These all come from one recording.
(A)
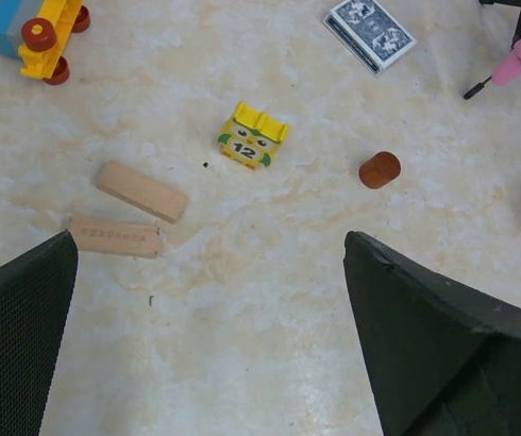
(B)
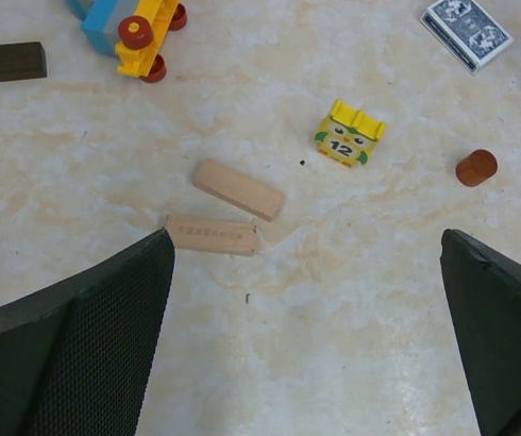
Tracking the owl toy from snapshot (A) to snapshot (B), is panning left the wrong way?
yes

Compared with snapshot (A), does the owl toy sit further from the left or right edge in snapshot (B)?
left

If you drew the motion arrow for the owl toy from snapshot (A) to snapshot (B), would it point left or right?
right

